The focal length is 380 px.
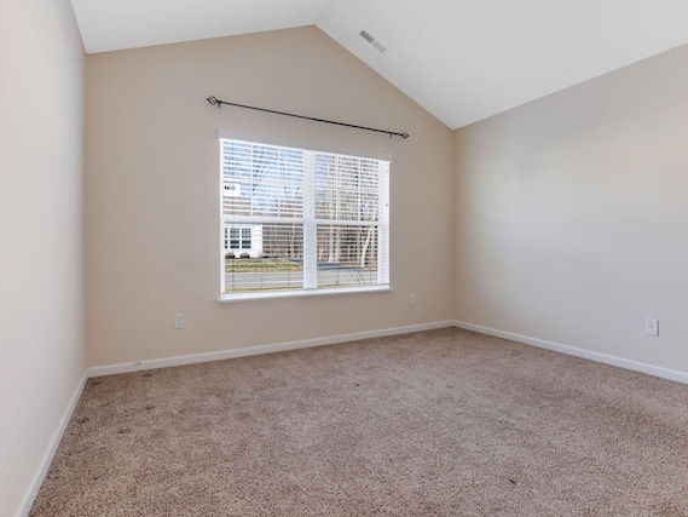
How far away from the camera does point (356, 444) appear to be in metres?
1.93

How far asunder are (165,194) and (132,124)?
0.60 metres

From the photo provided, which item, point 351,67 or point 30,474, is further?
point 351,67

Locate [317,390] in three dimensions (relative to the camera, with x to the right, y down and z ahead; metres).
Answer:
(-0.19, 0.93, 2.67)

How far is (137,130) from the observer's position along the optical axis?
10.1 ft

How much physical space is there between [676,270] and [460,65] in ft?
8.31

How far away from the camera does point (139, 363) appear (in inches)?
123

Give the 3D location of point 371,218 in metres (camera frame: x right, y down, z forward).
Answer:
(0.32, -0.46, 4.30)

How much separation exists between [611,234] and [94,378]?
14.3ft

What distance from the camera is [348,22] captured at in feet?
12.0

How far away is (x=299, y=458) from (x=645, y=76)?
3685mm

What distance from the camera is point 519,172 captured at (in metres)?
3.96

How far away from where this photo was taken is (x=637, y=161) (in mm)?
3001

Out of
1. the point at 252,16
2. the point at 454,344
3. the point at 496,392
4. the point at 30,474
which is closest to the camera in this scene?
the point at 30,474

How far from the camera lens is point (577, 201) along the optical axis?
3437 mm

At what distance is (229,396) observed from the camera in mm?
2570

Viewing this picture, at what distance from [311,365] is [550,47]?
3317mm

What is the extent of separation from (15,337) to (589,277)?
12.9 feet

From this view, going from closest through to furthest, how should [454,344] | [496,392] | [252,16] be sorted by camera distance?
[496,392] → [252,16] → [454,344]

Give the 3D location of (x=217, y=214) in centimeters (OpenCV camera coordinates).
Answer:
(-114, -39, 339)

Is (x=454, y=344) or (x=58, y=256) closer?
(x=58, y=256)

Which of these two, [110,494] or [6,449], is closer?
[6,449]

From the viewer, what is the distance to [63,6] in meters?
2.17
